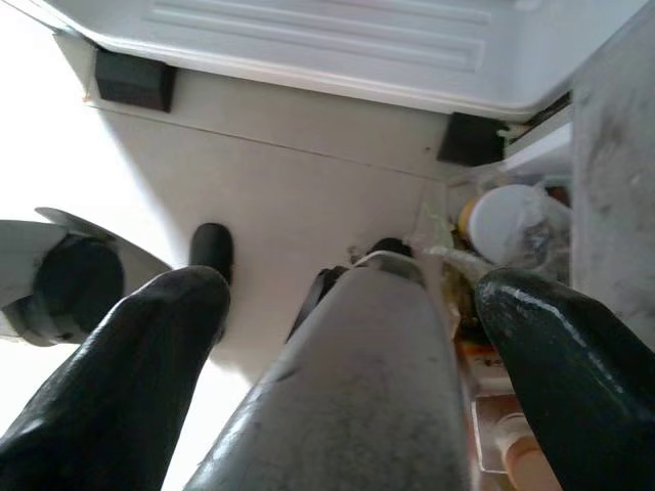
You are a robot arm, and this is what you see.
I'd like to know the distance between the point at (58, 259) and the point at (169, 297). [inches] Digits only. 9.9
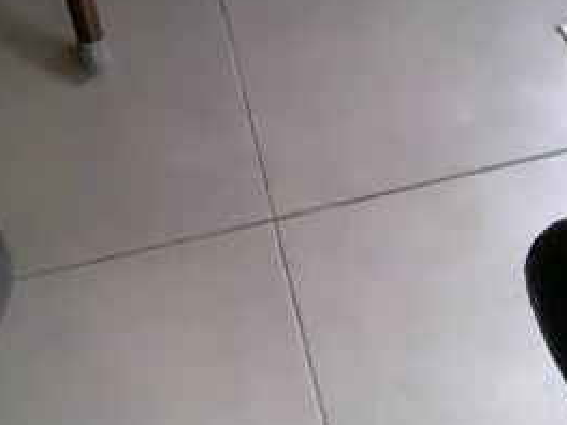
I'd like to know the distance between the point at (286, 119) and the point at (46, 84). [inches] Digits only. 8.1
